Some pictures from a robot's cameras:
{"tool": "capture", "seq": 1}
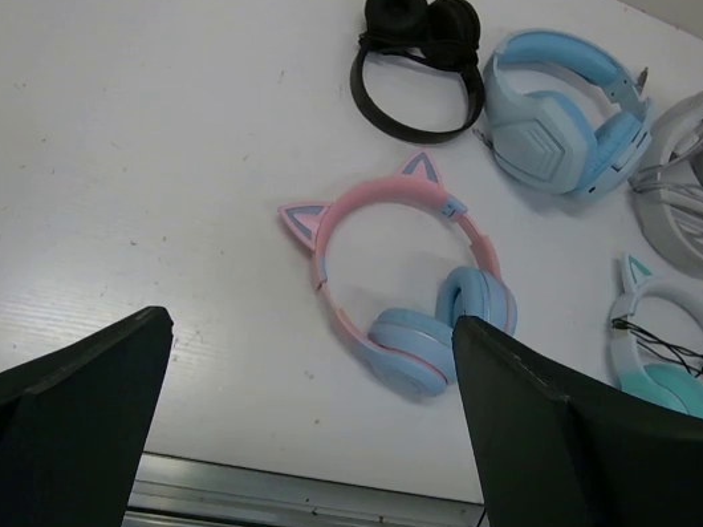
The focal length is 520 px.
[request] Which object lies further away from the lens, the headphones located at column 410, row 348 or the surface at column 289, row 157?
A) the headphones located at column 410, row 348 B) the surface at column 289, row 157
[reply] B) the surface at column 289, row 157
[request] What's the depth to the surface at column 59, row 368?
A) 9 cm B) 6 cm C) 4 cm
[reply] A) 9 cm
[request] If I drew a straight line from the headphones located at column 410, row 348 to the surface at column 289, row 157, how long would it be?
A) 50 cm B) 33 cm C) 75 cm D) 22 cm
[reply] D) 22 cm
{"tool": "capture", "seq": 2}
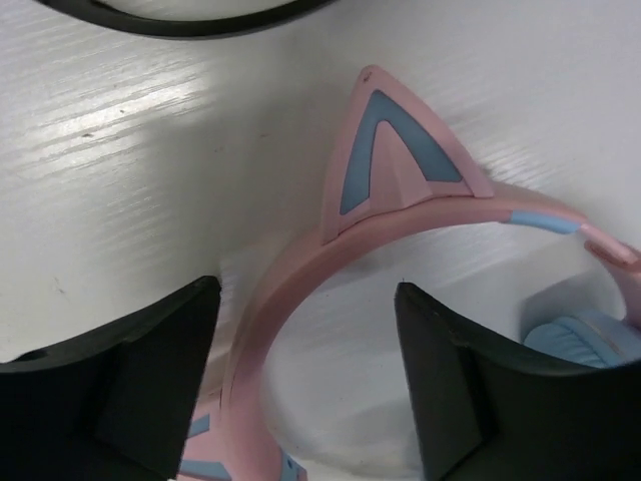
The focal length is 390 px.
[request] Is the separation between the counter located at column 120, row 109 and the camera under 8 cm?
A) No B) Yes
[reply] A) No
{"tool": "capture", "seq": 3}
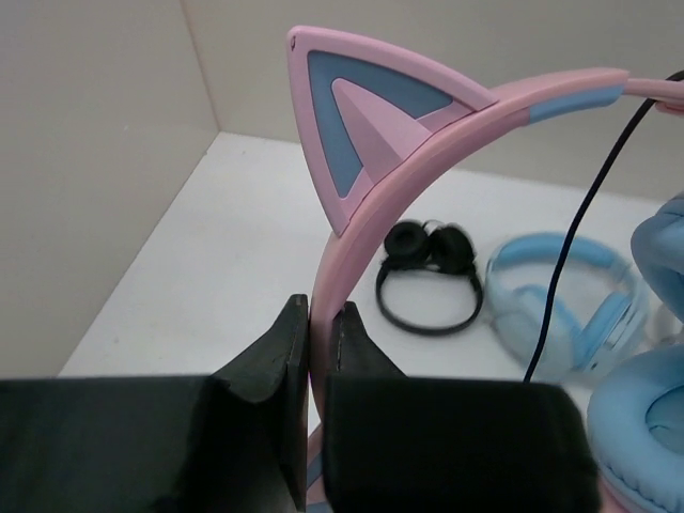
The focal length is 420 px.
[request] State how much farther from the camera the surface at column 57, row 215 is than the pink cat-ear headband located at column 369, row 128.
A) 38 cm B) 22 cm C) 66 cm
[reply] A) 38 cm
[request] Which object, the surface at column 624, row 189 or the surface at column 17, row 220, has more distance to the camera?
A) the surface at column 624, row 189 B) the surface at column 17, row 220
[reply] A) the surface at column 624, row 189
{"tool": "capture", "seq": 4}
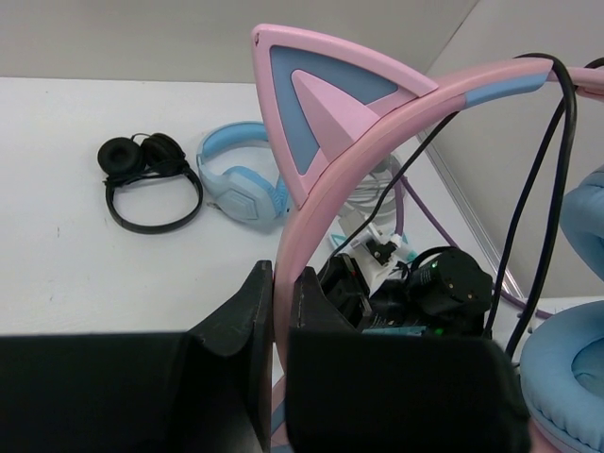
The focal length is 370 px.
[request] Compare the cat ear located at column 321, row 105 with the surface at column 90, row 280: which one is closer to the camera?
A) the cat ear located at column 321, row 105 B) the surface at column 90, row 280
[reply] A) the cat ear located at column 321, row 105
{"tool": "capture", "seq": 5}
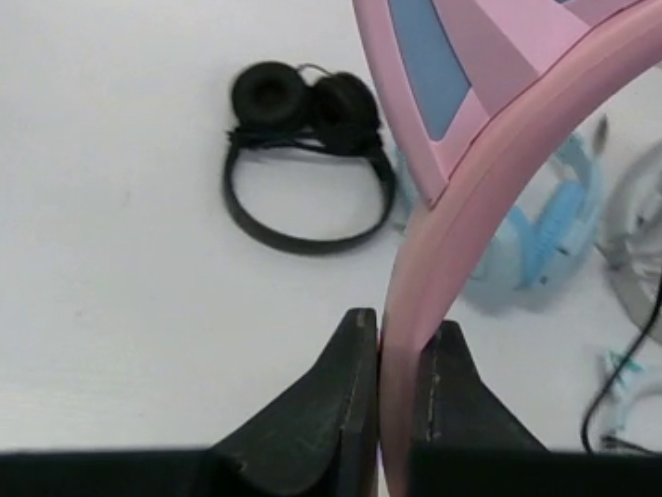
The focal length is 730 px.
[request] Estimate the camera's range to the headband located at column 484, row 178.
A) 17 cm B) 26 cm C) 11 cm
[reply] C) 11 cm
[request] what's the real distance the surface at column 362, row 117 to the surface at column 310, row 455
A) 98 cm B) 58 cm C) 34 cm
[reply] B) 58 cm
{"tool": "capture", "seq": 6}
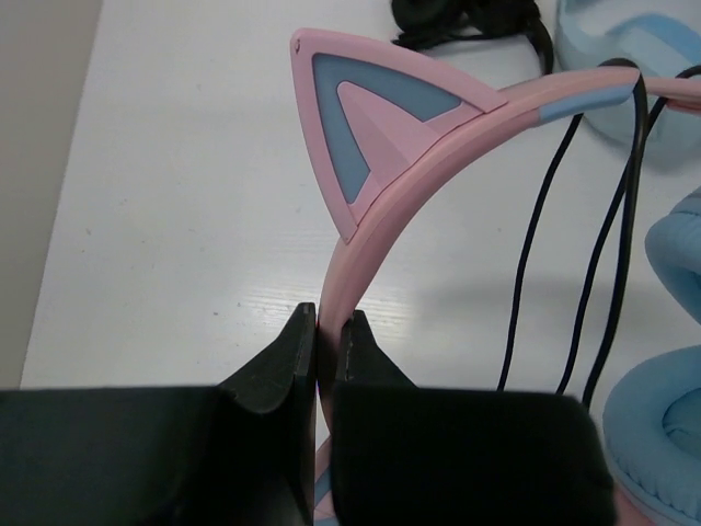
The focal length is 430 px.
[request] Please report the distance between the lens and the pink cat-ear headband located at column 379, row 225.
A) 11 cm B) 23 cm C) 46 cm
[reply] A) 11 cm
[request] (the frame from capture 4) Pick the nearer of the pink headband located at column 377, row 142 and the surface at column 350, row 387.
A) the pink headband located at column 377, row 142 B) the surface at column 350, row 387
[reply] B) the surface at column 350, row 387
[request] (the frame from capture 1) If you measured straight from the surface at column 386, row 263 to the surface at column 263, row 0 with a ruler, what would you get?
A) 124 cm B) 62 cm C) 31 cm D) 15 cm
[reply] C) 31 cm
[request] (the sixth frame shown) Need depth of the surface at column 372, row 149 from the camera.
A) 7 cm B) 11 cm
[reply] B) 11 cm
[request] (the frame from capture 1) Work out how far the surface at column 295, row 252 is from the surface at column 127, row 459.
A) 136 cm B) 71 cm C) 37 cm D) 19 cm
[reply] C) 37 cm
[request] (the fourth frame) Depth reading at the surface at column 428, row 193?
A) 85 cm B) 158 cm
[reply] A) 85 cm
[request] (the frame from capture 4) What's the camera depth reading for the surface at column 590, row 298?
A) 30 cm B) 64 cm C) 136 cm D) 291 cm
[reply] B) 64 cm
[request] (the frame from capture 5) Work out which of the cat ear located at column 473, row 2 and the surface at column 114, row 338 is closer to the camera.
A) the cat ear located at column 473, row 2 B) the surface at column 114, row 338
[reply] A) the cat ear located at column 473, row 2
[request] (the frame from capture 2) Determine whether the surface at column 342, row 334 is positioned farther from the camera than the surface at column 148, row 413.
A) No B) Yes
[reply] B) Yes
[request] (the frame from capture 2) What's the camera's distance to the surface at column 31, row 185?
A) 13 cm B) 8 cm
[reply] A) 13 cm
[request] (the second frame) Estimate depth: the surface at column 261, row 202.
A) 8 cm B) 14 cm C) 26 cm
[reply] B) 14 cm
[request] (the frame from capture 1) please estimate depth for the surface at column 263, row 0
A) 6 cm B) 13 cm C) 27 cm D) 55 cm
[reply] D) 55 cm
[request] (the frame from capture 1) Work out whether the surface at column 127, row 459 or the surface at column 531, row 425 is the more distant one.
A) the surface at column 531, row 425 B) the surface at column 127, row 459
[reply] B) the surface at column 127, row 459
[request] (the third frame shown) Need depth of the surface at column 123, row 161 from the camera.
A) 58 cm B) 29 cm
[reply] A) 58 cm
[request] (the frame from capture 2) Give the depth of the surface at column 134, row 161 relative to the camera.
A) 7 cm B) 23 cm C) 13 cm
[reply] C) 13 cm
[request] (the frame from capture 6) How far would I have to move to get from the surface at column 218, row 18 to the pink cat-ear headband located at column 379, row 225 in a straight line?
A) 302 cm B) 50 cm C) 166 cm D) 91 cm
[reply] B) 50 cm
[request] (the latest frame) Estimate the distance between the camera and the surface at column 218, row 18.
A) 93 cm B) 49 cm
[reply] B) 49 cm
